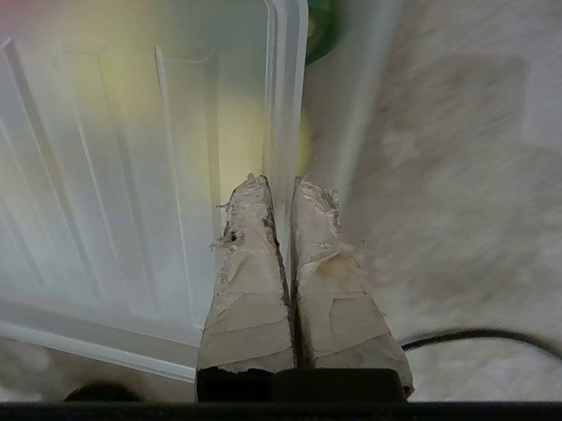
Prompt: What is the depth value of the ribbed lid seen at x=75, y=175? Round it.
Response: Approximately 21 cm.

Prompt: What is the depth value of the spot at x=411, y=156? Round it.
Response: Approximately 22 cm.

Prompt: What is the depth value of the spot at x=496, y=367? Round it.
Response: Approximately 31 cm.

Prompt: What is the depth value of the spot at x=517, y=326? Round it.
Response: Approximately 29 cm.

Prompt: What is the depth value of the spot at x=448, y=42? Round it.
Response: Approximately 19 cm.

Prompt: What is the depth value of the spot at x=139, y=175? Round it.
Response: Approximately 21 cm.

